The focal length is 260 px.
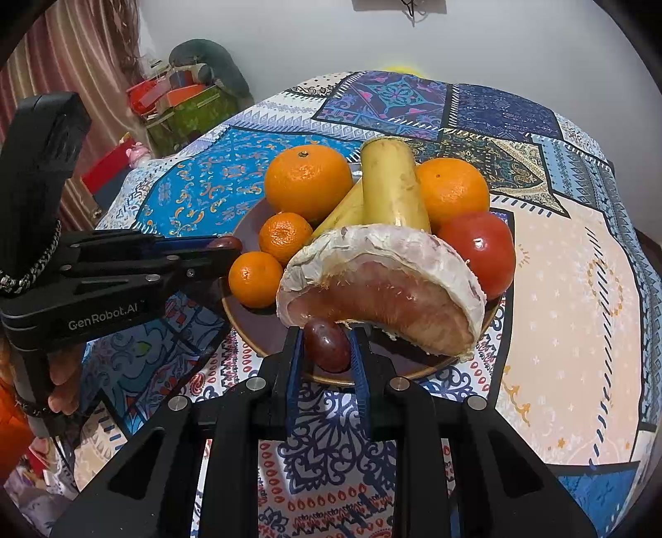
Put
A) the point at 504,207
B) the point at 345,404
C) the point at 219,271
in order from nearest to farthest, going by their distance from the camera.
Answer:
the point at 345,404
the point at 219,271
the point at 504,207

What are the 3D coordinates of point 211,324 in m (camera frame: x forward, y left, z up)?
(0.166, 0.079, -0.035)

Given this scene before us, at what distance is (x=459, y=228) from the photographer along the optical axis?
0.375 feet

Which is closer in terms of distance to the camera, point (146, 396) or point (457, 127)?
point (146, 396)

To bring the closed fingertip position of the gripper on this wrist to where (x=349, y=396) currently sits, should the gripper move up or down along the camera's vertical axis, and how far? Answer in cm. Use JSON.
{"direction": "down", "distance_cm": 2.7}

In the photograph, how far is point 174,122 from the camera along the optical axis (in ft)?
3.435

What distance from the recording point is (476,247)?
106 millimetres

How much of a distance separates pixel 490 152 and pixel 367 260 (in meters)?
0.317

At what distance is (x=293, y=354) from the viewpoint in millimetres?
96

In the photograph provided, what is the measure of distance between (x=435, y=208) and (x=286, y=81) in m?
1.438

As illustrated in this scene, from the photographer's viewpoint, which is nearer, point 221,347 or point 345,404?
point 345,404

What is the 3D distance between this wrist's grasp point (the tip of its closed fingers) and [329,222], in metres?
0.071

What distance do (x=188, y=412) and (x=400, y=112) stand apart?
1.499 ft

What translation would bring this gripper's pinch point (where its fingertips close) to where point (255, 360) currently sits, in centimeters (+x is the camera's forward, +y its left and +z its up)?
(1.4, 4.2, -1.5)

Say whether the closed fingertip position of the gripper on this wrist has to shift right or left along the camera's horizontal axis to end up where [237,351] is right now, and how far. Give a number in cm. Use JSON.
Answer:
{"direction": "left", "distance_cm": 5.6}

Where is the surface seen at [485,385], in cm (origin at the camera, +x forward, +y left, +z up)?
(11.3, -9.1, -6.2)

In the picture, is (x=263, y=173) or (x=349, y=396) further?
(x=263, y=173)

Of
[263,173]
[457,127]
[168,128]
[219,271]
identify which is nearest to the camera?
[219,271]

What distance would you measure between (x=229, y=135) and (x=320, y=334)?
40.6cm

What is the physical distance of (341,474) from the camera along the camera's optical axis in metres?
0.096

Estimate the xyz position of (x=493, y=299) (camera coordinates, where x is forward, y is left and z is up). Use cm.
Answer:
(11.9, -9.4, -1.4)

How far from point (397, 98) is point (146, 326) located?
0.495m

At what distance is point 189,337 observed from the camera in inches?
6.36

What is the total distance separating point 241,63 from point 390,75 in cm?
122.4

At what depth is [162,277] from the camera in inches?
4.10

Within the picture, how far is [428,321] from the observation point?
88 mm

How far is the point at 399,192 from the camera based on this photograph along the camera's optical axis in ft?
0.399
